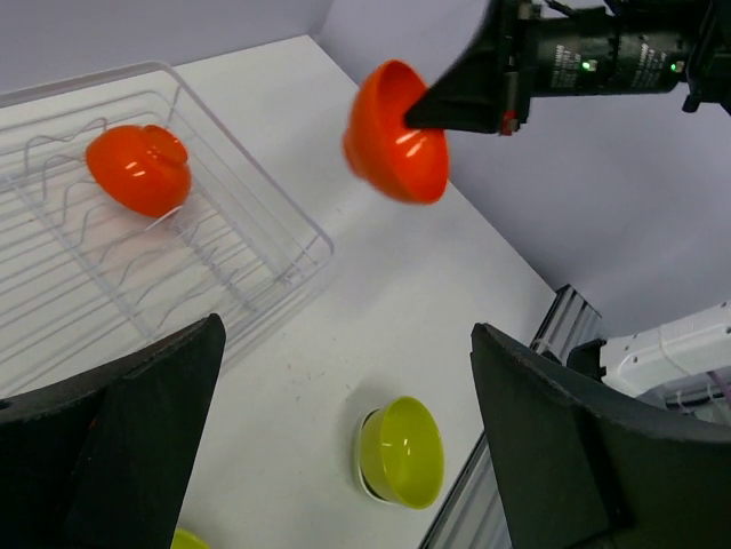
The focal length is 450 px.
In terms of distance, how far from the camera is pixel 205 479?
437 millimetres

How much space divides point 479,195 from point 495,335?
2.609 feet

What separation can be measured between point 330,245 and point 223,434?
0.30 meters

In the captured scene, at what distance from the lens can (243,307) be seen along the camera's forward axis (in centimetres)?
54.0

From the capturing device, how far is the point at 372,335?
61.0 centimetres

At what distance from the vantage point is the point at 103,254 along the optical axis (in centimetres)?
48.9

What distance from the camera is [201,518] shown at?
16.55 inches

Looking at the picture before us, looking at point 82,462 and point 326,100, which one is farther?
point 326,100

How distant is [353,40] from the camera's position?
2.841 feet

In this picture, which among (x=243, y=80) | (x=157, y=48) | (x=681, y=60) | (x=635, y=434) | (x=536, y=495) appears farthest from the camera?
(x=243, y=80)

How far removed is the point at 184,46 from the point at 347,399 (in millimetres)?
560

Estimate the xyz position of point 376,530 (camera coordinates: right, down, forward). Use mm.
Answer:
(14, 280, 492)

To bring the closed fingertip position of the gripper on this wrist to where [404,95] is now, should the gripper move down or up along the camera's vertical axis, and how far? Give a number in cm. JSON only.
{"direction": "up", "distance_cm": 17.0}

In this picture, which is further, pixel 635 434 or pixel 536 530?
pixel 536 530

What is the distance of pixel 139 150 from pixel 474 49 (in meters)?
0.33

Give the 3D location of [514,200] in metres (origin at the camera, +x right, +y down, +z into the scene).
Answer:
(0.285, -0.145, 0.845)

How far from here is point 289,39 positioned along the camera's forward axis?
83.0 cm

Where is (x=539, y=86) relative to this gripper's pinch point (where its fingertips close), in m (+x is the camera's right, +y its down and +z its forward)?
(0.140, -0.163, 0.189)

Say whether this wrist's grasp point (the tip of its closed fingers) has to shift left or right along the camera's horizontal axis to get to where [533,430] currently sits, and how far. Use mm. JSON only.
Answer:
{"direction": "right", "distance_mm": 42}

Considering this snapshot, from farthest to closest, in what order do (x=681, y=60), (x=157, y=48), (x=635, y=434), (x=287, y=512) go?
(x=157, y=48) > (x=287, y=512) > (x=681, y=60) > (x=635, y=434)

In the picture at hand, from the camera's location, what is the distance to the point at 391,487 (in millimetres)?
434

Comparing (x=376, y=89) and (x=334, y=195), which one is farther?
(x=334, y=195)

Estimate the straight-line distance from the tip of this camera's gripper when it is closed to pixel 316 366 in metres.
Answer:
0.41

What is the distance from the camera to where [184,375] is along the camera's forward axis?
120 mm

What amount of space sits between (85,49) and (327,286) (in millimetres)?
417

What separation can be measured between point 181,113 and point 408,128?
39.9 centimetres

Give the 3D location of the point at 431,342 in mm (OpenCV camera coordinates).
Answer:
(98, 95, 653)
